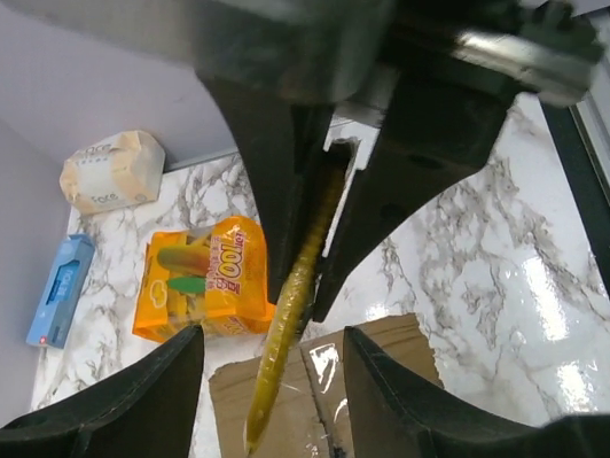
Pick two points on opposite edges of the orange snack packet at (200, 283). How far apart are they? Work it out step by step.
Physical size ≈ 12.5 cm
Opposite edges: (196, 229), (204, 330)
Apparent size = √((204 − 196)² + (330 − 229)²) = 101 px
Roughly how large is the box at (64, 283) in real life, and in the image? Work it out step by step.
Physical size ≈ 17.1 cm
Opposite edges: (43, 346), (81, 234)
Apparent size = √((81 − 43)² + (346 − 234)²) = 118 px
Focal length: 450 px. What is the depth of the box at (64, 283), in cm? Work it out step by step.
Depth = focal length × physical size / apparent size = 450 × 17.1 / 118 = 65.2 cm
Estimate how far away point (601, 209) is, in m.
0.471
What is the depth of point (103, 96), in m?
0.630
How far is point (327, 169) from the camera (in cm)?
16.5
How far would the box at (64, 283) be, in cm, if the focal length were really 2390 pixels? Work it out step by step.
Depth = focal length × physical size / apparent size = 2390 × 17.1 / 118 = 346.3 cm
